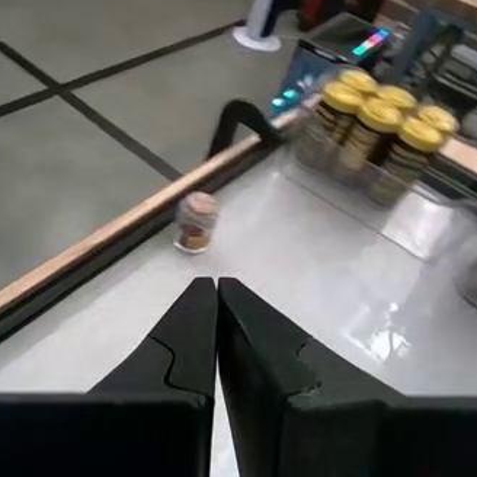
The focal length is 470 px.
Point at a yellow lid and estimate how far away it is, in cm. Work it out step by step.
Pixel: (378, 114)
Opposite edges: (362, 106), (399, 125)
Size in pixels = √((399 − 362)² + (125 − 106)²) = 42 px
True size ≈ 4.7 cm
Depth = focal length × true size / size in pixels = 470 × 4.7 / 42 = 52.6 cm
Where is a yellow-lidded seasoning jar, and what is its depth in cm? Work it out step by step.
Pixel: (421, 140)
Opposite edges: (376, 202), (428, 125)
Size in pixels = √((428 − 376)² + (202 − 125)²) = 93 px
True size ≈ 11.1 cm
Depth = focal length × true size / size in pixels = 470 × 11.1 / 93 = 56.1 cm
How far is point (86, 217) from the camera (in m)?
1.67
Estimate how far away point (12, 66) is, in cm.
227.4
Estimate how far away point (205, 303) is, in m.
0.09
